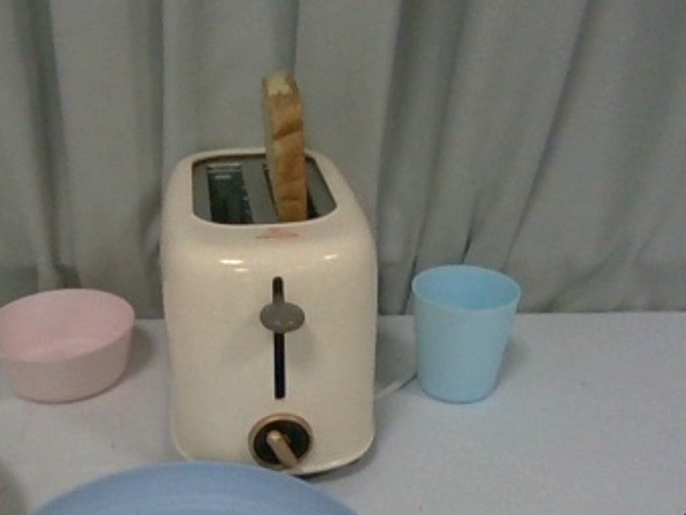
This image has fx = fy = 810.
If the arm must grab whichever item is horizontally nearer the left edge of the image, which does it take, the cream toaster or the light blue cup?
The cream toaster
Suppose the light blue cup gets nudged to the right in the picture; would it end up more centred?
No
